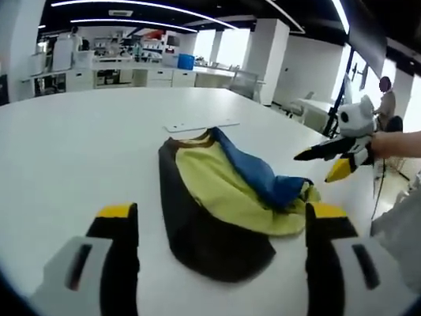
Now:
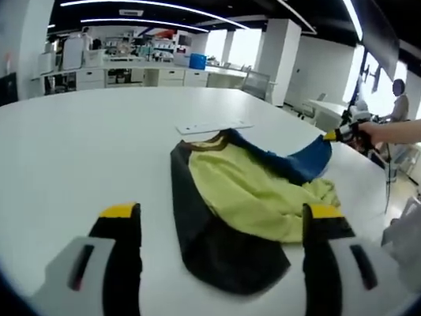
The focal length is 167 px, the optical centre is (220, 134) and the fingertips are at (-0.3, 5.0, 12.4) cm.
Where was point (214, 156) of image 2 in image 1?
[199, 152]
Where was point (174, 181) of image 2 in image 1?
[162, 176]
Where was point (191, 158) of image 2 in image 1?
[178, 154]
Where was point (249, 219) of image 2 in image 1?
[234, 211]
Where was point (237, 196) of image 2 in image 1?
[222, 190]
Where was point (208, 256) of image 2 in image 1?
[196, 246]
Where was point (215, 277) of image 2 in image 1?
[204, 266]
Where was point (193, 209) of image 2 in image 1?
[180, 202]
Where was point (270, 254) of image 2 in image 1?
[255, 244]
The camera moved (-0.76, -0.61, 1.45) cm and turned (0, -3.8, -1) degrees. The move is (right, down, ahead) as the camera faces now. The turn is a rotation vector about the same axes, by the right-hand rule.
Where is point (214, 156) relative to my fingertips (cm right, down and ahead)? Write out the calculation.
In image 1: (199, 152)
Lens distortion: small
Without the rotation = (199, 152) rotated by (0, 3.8, 1) degrees = (210, 152)
Parallax in x = 210 - 214 = -4 px, too small to triangulate
Estimated depth: about 35.8 cm
Right of the camera = (x - centre x) * depth / focal length = (214 - 220) * 35.8 / 167 = -1.3 cm
Down from the camera = (y - centre y) * depth / focal length = (156 - 134) * 35.8 / 167 = 4.7 cm
Offset = (right, down, depth) - fingertips = (-1.3, 4.7, 35.8) - (-0.3, 5.0, 12.4) = (-1.0, -0.3, 23.4) cm
Between the fingers? no
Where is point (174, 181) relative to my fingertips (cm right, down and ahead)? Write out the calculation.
In image 1: (162, 176)
Lens distortion: small
Without the rotation = (162, 176) rotated by (0, 3.8, 1) degrees = (173, 174)
Parallax in y = 174 - 181 = -7 px, too small to triangulate
Estimated depth: about 28.1 cm
Right of the camera: about -8.0 cm
Down from the camera: about 8.3 cm
Offset = (right, down, depth) - fingertips = (-8.0, 8.3, 28.1) - (-0.3, 5.0, 12.4) = (-7.7, 3.3, 15.7) cm
Between the fingers? no
